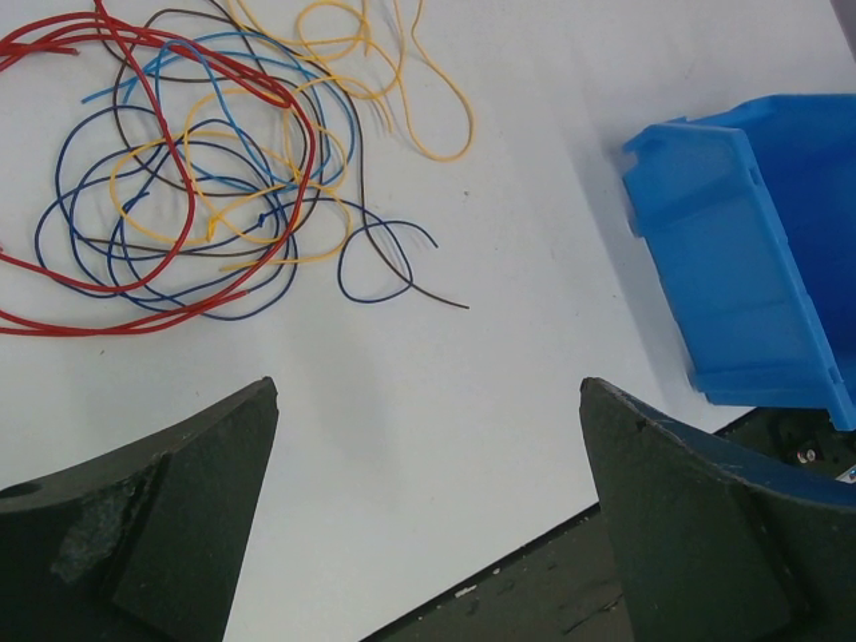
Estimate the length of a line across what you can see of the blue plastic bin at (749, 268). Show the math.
True size ~ 24.1 cm
Opposite edges: (738, 106), (738, 404)
Size in the image = 404 - 106 = 298 px
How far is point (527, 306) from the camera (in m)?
0.388
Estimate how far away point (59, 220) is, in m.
0.295
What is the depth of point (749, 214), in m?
0.338
